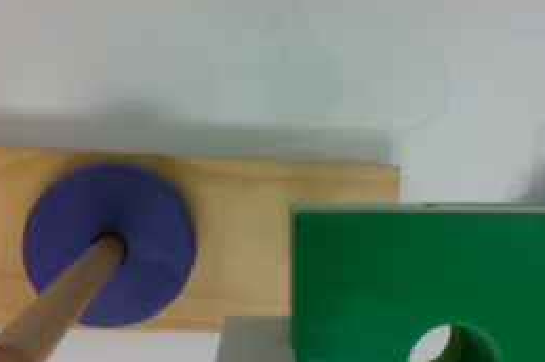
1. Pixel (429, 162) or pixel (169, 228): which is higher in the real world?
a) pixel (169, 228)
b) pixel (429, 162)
a)
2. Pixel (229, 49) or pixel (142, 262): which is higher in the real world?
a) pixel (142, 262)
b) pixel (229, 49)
a)
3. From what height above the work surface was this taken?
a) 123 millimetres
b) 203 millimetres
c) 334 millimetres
c)
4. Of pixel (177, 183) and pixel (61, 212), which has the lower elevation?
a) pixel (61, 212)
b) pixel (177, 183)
b)
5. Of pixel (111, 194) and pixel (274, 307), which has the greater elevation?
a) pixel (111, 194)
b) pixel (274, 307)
a)
